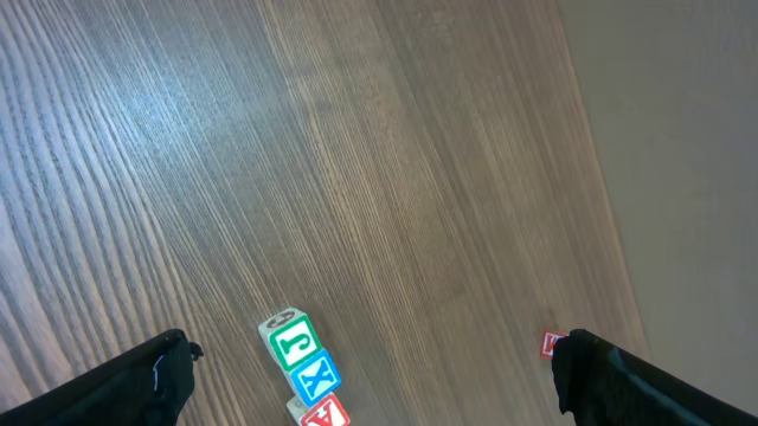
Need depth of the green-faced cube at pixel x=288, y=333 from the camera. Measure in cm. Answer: about 25.8 centimeters
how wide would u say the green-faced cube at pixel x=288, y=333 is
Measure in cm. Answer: about 3.2 centimeters
